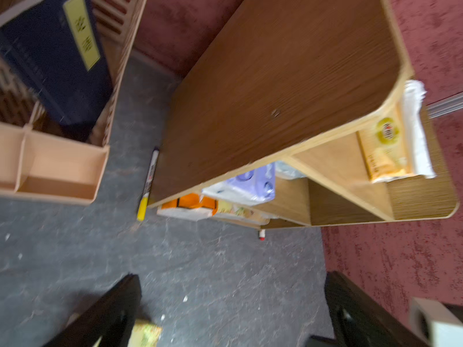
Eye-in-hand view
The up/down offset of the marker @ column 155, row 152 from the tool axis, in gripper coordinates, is 6 cm down.
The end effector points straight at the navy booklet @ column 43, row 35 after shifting 21 cm left and 12 cm up.
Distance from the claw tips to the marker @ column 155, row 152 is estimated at 37 cm.
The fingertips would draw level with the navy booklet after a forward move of 19 cm.
